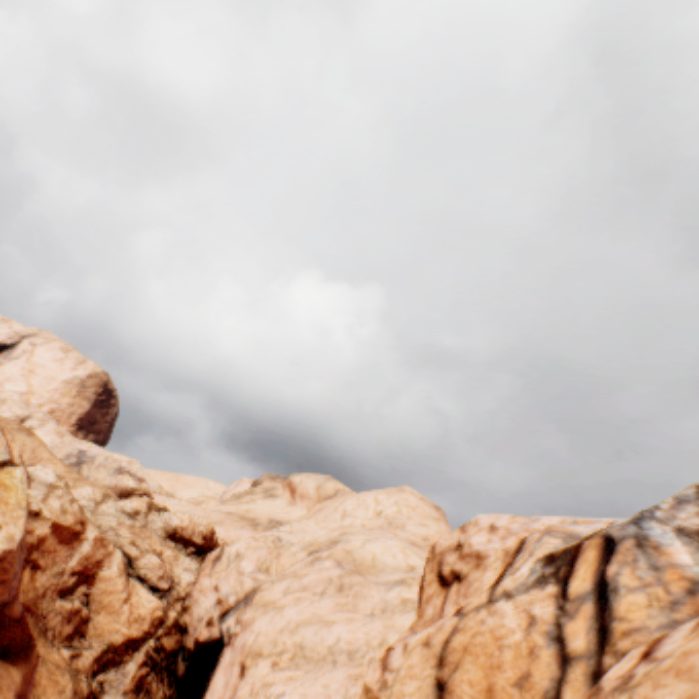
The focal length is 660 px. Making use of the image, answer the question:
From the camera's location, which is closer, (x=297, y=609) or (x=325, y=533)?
(x=297, y=609)

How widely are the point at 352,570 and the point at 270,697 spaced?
8.36 m

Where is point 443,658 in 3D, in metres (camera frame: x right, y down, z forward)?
(2.50, 8.73, 18.48)

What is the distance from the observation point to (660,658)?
8.93 m

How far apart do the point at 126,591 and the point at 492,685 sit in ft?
64.6

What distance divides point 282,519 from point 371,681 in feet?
96.8

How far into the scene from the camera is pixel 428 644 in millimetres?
19587

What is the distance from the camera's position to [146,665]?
98.0 feet

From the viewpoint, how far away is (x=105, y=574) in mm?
29350

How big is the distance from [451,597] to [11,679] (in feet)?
49.3

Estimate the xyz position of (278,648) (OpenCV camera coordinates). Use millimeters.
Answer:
(-2660, 10819, 22974)

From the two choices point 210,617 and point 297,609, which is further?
point 210,617

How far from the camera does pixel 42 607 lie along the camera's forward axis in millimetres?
26376

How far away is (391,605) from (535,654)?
10.4 metres

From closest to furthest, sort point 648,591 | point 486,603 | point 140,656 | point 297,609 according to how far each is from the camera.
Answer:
point 648,591 → point 486,603 → point 297,609 → point 140,656

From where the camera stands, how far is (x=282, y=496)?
5801 cm

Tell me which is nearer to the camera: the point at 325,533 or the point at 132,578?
the point at 132,578

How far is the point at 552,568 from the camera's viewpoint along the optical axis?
59.3 ft

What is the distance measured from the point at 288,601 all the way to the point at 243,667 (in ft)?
11.7

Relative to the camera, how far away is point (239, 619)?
89.6 ft

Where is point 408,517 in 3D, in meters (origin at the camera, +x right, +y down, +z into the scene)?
(3.01, 9.49, 36.98)

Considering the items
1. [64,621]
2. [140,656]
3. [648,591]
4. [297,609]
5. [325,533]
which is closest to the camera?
[648,591]

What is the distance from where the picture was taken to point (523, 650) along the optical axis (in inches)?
650
